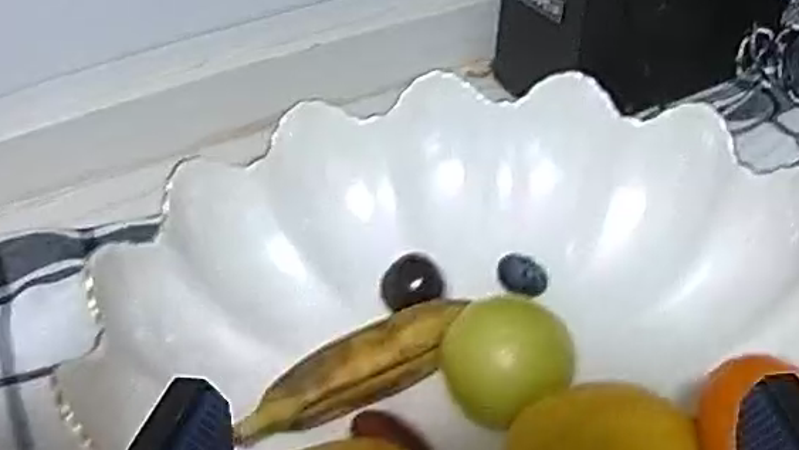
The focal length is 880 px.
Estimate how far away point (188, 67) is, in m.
0.48
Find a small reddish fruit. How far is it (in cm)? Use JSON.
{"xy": [386, 429], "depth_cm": 29.5}
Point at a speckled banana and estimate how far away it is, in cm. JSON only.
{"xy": [351, 365], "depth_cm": 30.6}
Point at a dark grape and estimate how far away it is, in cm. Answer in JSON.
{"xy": [410, 280], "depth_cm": 35.5}
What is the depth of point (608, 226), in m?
0.38
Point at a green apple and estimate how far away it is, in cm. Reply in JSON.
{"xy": [507, 344], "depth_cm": 29.5}
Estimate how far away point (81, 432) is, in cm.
24.3
